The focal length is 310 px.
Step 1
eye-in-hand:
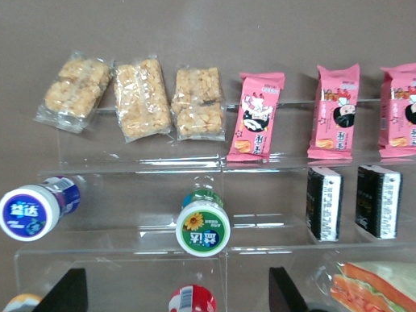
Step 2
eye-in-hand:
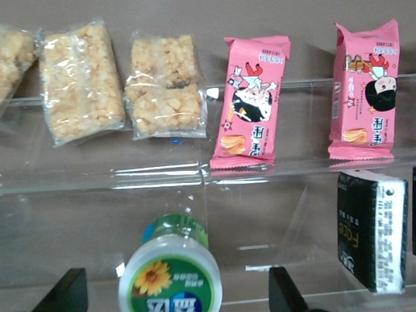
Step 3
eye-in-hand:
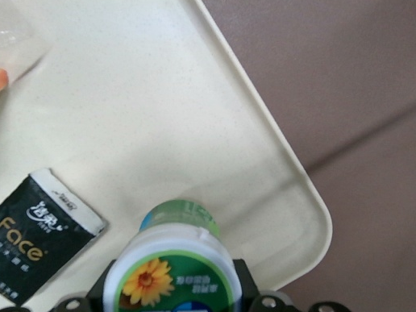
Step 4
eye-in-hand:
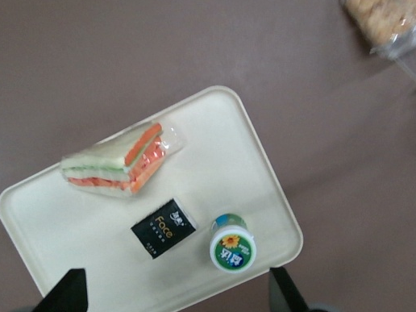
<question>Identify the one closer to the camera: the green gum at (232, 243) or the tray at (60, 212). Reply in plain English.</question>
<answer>The green gum sits closer.</answer>
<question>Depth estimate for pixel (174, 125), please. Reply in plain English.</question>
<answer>Somewhere near 43 cm.</answer>
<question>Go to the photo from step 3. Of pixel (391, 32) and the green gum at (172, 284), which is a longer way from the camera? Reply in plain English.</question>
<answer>Pixel (391, 32), by depth.</answer>
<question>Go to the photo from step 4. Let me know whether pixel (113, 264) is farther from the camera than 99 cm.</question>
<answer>no</answer>
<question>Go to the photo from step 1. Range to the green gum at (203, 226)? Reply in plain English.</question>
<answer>It's roughly 31 cm from the lens.</answer>
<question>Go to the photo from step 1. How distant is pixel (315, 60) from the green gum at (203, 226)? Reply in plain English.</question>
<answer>Around 31 cm.</answer>
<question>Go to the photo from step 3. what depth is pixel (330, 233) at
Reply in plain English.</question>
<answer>Estimated at 21 cm.</answer>
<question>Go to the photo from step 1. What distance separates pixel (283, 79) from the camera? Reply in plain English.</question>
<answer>That's 41 cm.</answer>
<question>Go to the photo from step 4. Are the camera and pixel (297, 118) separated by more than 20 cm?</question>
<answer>yes</answer>
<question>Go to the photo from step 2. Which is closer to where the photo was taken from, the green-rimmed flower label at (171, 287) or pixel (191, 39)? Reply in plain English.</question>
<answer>The green-rimmed flower label at (171, 287).</answer>
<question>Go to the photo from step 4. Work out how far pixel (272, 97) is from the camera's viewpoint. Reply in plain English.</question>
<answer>That's 43 cm.</answer>
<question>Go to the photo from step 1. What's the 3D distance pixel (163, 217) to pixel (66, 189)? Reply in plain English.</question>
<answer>I get 16 cm.</answer>
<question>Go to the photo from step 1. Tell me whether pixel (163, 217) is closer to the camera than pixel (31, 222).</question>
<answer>no</answer>
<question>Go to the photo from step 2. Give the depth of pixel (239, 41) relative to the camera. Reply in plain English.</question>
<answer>Its depth is about 26 cm.</answer>
